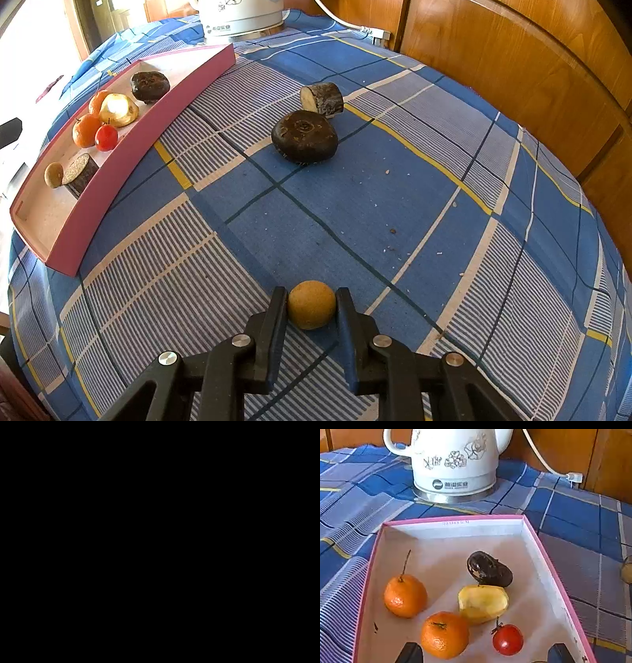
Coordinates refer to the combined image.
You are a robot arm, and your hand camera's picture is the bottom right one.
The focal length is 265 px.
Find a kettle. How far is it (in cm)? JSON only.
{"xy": [450, 446], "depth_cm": 35.4}
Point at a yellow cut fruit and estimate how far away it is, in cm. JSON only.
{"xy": [484, 603], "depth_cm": 23.1}
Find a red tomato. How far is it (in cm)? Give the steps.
Location: (508, 640)
Endpoints: (491, 632), (522, 647)
Apparent size = √((522 − 491)² + (647 − 632)²) = 34 px
Actual size ≈ 2.8 cm
Depth = focal length × actual size ÷ apparent size = 265 × 2.8 ÷ 34 = 21.8 cm
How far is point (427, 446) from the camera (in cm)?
36.1
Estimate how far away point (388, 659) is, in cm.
21.3
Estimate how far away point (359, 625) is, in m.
0.205
